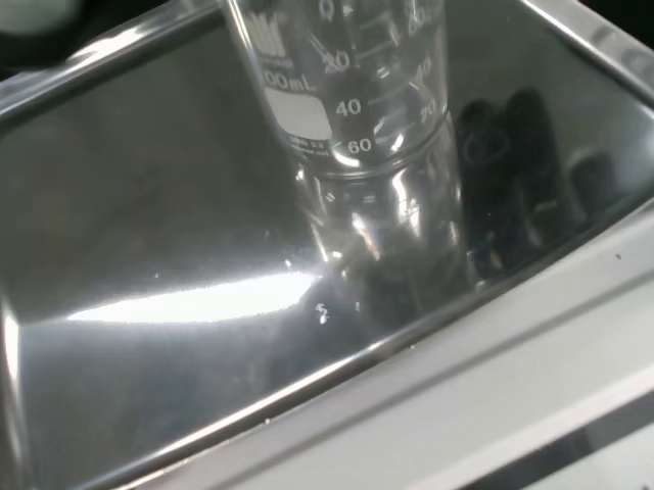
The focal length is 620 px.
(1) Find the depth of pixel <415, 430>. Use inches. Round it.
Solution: 6 inches
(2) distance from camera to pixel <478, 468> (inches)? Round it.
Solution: 5 inches
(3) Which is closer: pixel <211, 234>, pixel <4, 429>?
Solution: Pixel <4, 429>
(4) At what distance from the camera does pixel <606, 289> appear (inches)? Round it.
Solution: 6 inches
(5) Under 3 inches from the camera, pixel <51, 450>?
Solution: No
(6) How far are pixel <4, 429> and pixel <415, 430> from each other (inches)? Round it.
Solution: 4 inches
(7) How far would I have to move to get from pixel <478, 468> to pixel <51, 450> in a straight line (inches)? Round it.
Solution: 4 inches
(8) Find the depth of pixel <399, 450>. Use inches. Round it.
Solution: 5 inches
